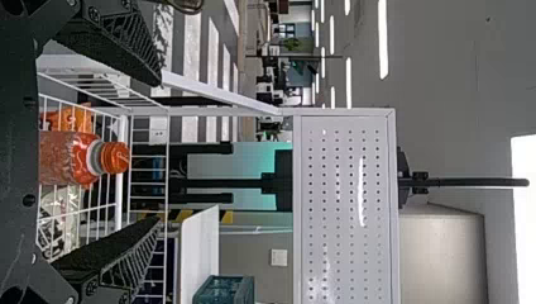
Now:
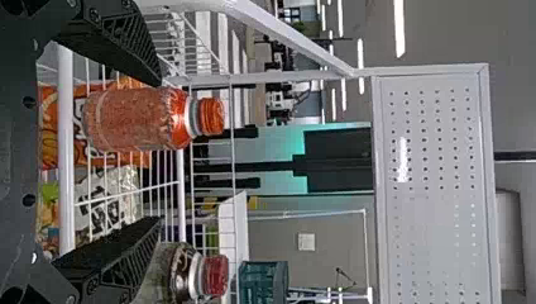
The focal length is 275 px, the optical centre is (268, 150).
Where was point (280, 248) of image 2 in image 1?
[253, 263]
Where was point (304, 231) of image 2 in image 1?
[276, 246]
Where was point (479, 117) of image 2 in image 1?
[387, 156]
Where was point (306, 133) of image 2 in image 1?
[277, 152]
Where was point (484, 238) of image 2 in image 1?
[388, 266]
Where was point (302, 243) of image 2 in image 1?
[275, 259]
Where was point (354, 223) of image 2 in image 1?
hidden
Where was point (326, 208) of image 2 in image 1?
hidden
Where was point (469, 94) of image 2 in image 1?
[378, 135]
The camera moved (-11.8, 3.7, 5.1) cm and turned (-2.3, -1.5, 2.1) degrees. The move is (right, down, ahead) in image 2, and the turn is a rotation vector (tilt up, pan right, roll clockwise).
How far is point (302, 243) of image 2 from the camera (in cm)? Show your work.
In image 1: (275, 259)
Lens distortion: small
Without the rotation = (275, 259) rotated by (2.3, 1.5, -2.1) degrees = (286, 246)
Shift in x = 286 - 302 = -16 px
Pixels from centre = 286 - 268 = 18 px
Depth = (focal length * move right - pixels from centre * move ahead) / shift = (275 * (-11.8) - 18 * 5.1) / (-16) = (-3245 - 91.8) / (-16) = -3336.8 / (-16) = 208.6 cm
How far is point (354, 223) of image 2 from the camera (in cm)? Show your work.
In image 1: hidden, so can't triangulate
Depth ≈ 201.3 cm
